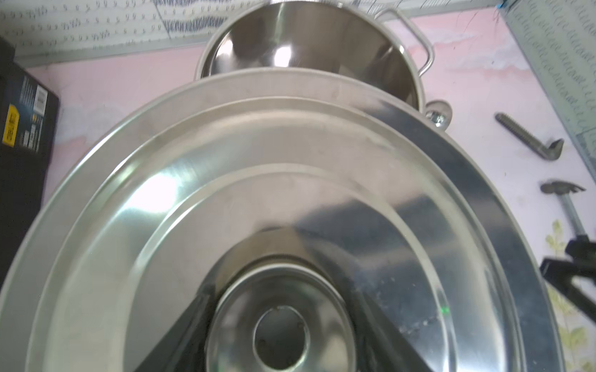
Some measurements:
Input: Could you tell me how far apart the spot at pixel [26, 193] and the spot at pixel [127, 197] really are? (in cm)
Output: 35.0 cm.
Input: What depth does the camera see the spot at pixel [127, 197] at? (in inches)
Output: 5.3 in.
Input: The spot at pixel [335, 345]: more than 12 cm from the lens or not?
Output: No.
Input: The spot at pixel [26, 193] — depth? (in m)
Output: 0.321 m.
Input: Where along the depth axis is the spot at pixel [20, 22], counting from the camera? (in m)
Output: 0.368 m.
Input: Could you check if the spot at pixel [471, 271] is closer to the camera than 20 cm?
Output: Yes.
